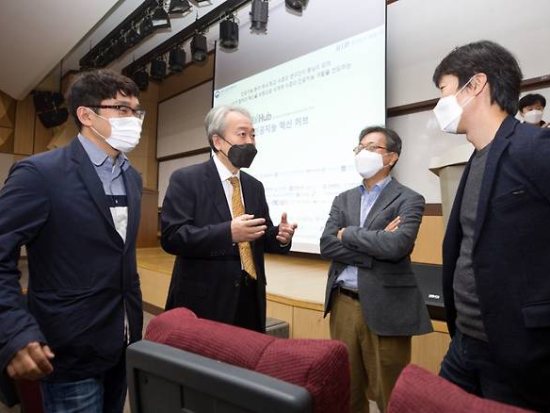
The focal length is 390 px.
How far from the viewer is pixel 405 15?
346 cm

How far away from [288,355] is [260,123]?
3.74 m

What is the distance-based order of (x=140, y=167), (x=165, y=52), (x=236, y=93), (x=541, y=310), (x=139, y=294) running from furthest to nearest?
(x=140, y=167)
(x=165, y=52)
(x=236, y=93)
(x=139, y=294)
(x=541, y=310)

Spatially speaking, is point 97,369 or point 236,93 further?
point 236,93

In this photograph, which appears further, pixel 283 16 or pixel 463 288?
pixel 283 16

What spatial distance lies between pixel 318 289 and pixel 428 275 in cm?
92

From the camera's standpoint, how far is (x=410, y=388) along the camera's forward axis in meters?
0.44

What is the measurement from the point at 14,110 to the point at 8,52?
2.69 m

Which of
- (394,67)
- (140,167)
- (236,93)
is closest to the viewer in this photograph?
(394,67)

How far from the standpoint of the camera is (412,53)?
3.39 m

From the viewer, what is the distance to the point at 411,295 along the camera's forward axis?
158 centimetres

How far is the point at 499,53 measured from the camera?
1.07 meters

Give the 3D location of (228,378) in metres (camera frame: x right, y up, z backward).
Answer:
(-0.06, -0.23, -0.52)

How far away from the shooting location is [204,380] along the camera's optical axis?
1.79ft

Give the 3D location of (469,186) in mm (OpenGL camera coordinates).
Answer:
(558, 58, -1093)

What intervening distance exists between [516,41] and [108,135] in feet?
9.82

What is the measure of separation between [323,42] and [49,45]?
309cm

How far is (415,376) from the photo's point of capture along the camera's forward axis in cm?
46

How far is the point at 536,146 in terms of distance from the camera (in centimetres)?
88

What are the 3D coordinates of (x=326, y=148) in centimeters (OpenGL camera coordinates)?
(46, 52, -344)

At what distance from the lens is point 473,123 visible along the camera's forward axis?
1106mm

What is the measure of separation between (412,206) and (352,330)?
0.58 m

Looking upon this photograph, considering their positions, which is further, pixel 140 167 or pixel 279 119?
pixel 140 167
